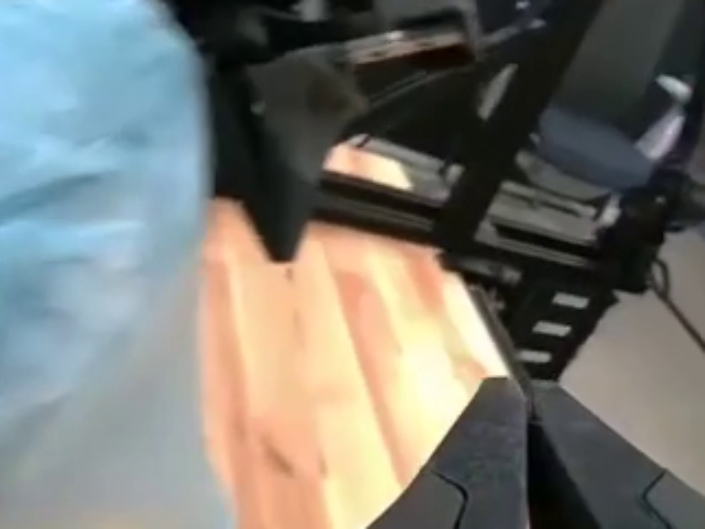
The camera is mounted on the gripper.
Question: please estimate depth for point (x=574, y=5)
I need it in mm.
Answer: 590 millimeters

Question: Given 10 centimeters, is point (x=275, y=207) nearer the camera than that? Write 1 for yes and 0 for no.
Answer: 0

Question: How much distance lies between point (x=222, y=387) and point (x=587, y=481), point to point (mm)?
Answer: 402 millimeters

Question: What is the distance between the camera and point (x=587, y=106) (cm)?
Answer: 237.6 centimeters

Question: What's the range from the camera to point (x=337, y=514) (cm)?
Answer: 40.5 centimeters

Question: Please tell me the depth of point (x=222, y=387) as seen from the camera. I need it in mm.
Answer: 454 millimeters

